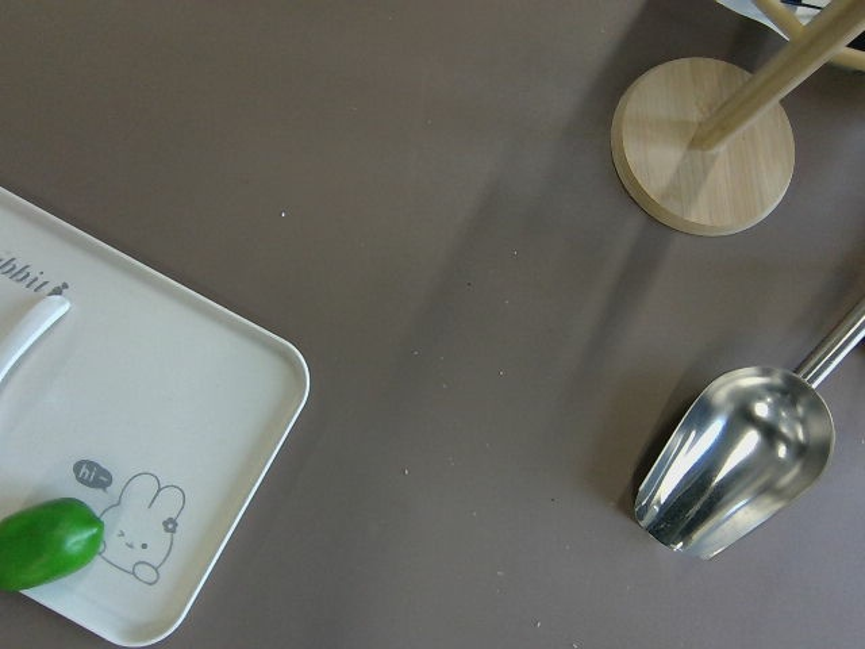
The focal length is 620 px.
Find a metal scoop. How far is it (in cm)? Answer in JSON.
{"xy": [752, 442], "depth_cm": 43.4}
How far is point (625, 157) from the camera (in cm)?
48.7
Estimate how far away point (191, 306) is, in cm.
44.7
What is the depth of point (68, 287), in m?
0.44
